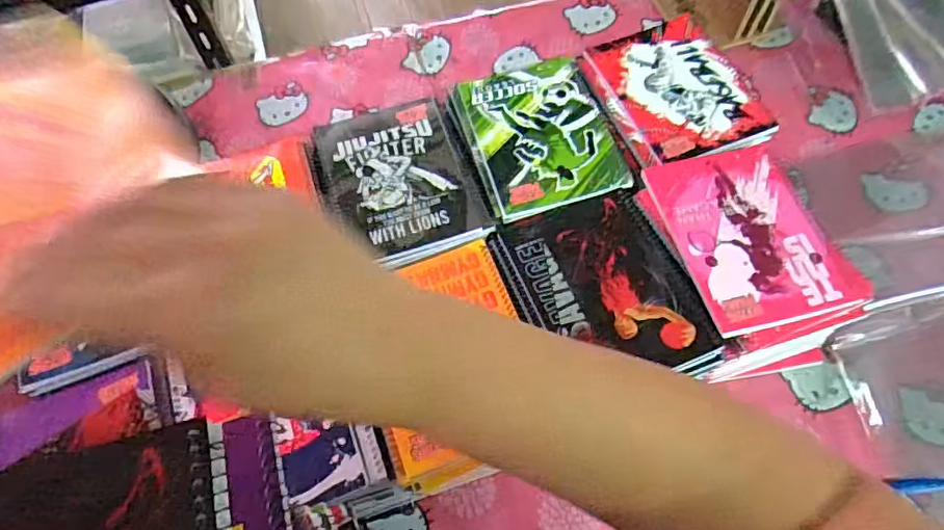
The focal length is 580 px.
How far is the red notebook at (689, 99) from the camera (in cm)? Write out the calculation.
Edge pixels: (580, 59), (776, 130)
True span ≈ 24.6 cm
Span in the image = √((776 - 580)² + (130 - 59)²) = 208 px
Depth = focal length × true span / span in the image = 580 × 24.6 / 208 = 68.6 cm
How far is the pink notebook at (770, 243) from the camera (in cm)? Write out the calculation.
Edge pixels: (643, 170), (871, 297)
True span ≈ 26.7 cm
Span in the image = √((871 - 643)² + (297 - 170)²) = 261 px
Depth = focal length × true span / span in the image = 580 × 26.7 / 261 = 59.3 cm
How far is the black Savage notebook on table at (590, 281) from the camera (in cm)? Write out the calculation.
Edge pixels: (601, 195), (692, 372)
True span ≈ 19.8 cm
Span in the image = √((692 - 601)² + (372 - 195)²) = 199 px
Depth = focal length × true span / span in the image = 580 × 19.8 / 199 = 57.7 cm
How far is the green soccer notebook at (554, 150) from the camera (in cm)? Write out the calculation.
Edge pixels: (472, 157), (608, 117)
True span ≈ 16.2 cm
Span in the image = √((608 - 472)² + (157 - 117)²) = 142 px
Depth = focal length × true span / span in the image = 580 × 16.2 / 142 = 66.2 cm
